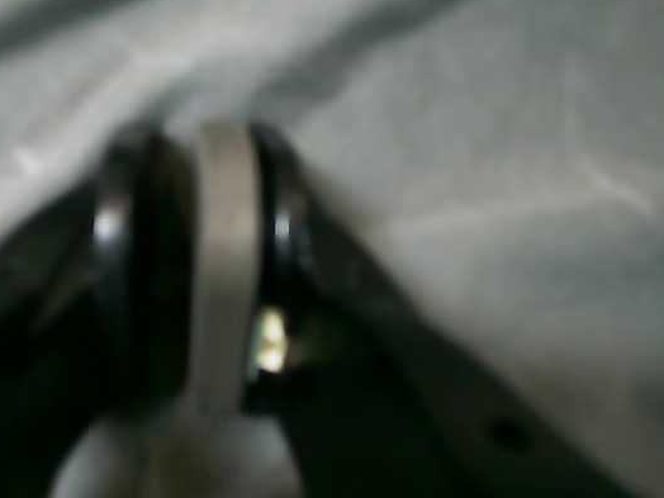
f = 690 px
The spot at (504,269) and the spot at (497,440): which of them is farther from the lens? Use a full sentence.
Of the spot at (504,269) and the spot at (497,440), the one with the larger depth is the spot at (504,269).

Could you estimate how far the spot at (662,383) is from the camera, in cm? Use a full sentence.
From where the picture was taken, the spot at (662,383) is about 12.6 centimeters away.

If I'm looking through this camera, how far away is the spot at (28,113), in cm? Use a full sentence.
The distance between the camera and the spot at (28,113) comes out to 10.5 centimeters.

